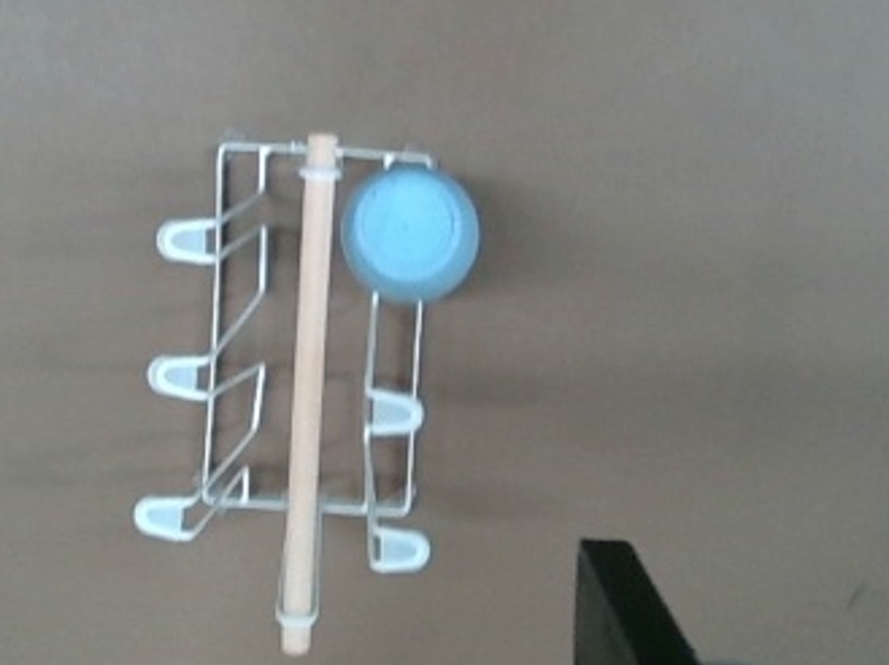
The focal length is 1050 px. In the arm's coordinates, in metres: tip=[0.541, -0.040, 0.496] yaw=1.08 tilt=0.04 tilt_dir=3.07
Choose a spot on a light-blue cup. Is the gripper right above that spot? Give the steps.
Light-blue cup: at (412, 223)
Spot straight below the gripper: (324, 305)
Offset right in the image ≈ 0.042 m
Offset up in the image ≈ 0.037 m
Image right, in the arm's axes = (cos(yaw), sin(yaw)) = (cos(1.08), sin(1.08)) = (0.471, 0.882)
Image up, in the arm's axes = (-sin(yaw), cos(yaw)) = (-0.882, 0.471)
Move = offset right · image right + offset up · image up = 0.042 · (0.471, 0.882) + 0.037 · (-0.882, 0.471) = (-0.013, 0.054) m
New position = tip + move = (0.541, -0.040) + (-0.013, 0.054) = (0.528, 0.014) m
Distance to move = √((-0.013)² + 0.054²) = 0.056 m
Lined up (within 0.02 m)? 0.056 ≥ 0.02, so no
